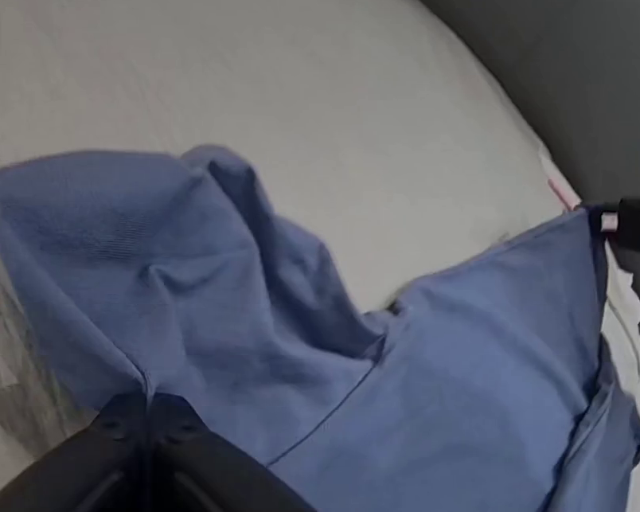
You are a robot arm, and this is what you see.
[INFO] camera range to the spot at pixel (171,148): 8.7 inches
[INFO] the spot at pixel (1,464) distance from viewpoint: 4.2 inches
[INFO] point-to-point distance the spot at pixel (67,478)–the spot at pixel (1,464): 2.7 inches
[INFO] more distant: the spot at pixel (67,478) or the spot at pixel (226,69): the spot at pixel (226,69)
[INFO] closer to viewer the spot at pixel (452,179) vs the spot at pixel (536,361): the spot at pixel (536,361)
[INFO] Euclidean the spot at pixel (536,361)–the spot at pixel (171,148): 12.8 inches
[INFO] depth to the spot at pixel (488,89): 38.3 inches
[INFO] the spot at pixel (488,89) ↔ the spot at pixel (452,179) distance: 24.7 inches
